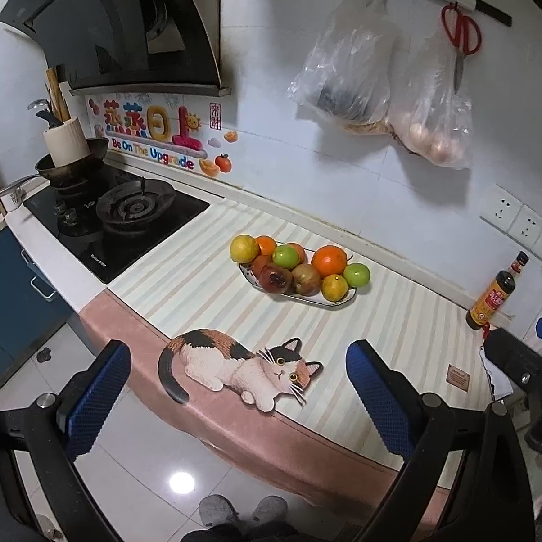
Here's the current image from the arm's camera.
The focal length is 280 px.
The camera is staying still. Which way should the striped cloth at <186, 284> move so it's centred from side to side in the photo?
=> right
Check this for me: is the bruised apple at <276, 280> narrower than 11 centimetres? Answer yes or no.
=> Yes.
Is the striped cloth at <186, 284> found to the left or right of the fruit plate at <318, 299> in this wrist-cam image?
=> left
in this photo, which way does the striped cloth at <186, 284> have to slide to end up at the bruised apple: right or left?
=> right
